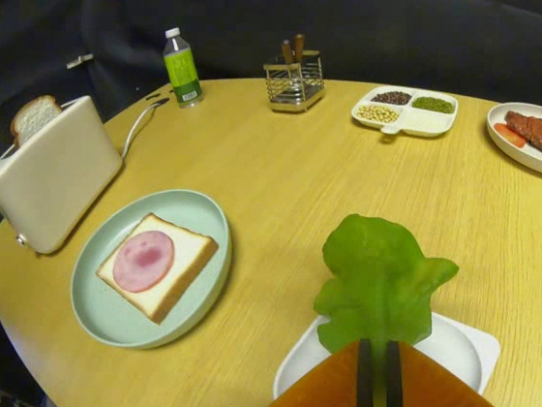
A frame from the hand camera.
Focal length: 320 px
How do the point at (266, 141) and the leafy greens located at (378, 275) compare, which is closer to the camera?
leafy greens located at (378, 275)
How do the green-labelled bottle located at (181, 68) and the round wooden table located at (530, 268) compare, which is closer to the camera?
round wooden table
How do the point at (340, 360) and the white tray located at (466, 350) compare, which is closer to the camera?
point at (340, 360)
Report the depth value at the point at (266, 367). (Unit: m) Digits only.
0.215
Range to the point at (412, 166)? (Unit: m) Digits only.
0.350
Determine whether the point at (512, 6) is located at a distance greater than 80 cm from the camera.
no
